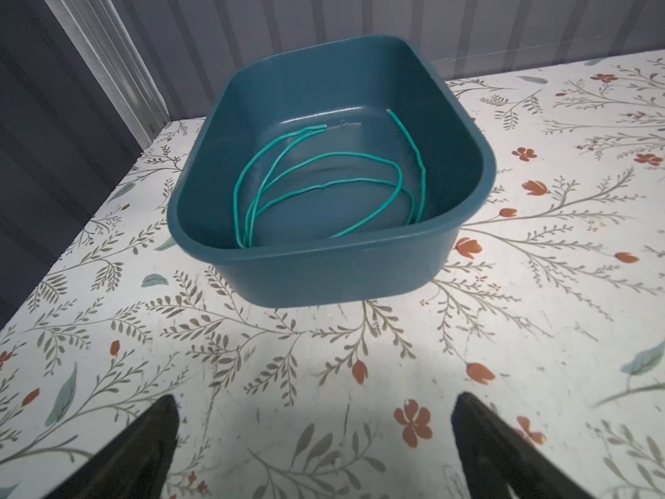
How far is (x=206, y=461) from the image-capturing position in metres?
0.128

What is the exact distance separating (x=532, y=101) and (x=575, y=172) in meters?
0.104

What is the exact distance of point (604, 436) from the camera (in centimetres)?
12.0

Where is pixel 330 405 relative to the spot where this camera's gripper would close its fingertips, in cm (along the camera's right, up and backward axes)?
(0.5, -2.0, -4.4)

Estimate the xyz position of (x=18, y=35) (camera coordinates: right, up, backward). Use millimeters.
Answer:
(-309, 196, -255)

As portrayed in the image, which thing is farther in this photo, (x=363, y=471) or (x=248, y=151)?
(x=248, y=151)

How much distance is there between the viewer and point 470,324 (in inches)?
6.08

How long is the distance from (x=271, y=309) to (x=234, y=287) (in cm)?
3.2

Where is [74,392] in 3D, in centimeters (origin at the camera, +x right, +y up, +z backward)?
(-15.2, -7.9, -15.5)

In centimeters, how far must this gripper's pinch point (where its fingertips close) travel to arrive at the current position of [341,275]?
5.8

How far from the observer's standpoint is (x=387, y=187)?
22.4 centimetres

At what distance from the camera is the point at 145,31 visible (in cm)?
34.4

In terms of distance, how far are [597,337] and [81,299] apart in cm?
32.2

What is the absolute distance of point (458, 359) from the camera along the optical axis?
144 mm

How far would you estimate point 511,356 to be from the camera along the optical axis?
5.62 inches

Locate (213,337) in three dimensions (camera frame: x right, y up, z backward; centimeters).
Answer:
(-7.4, -5.0, -16.7)

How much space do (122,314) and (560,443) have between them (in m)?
0.250

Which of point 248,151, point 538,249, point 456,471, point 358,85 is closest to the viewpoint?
point 456,471

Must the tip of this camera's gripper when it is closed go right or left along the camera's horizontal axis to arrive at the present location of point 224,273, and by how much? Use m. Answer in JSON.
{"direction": "left", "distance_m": 0.047}

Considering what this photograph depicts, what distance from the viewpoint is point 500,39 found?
34.5cm

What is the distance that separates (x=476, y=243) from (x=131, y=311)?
0.776ft

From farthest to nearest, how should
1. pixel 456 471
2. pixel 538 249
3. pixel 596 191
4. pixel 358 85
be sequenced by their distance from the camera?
pixel 358 85
pixel 596 191
pixel 538 249
pixel 456 471

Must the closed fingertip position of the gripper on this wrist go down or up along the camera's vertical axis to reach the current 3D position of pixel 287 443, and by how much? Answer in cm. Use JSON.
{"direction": "down", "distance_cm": 3.4}

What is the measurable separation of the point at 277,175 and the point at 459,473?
22.5cm

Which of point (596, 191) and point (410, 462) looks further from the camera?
point (596, 191)

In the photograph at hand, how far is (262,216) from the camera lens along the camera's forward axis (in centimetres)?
22.0
